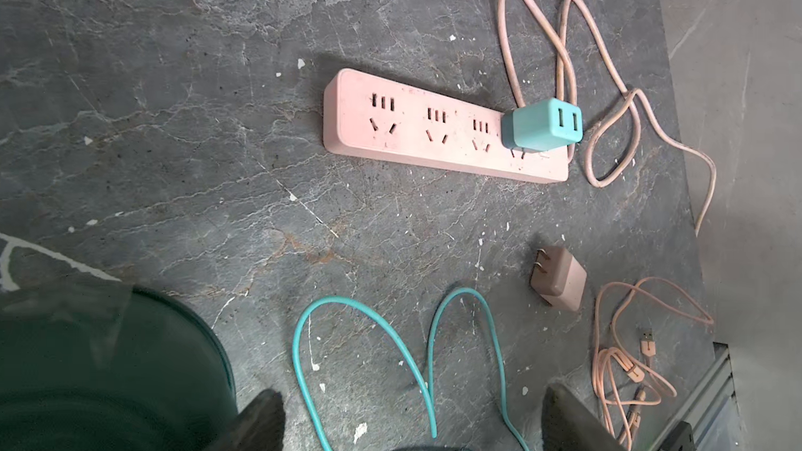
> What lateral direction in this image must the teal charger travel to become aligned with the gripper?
Left
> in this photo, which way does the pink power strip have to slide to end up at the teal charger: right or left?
Right
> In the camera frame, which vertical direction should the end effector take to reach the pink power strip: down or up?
Up
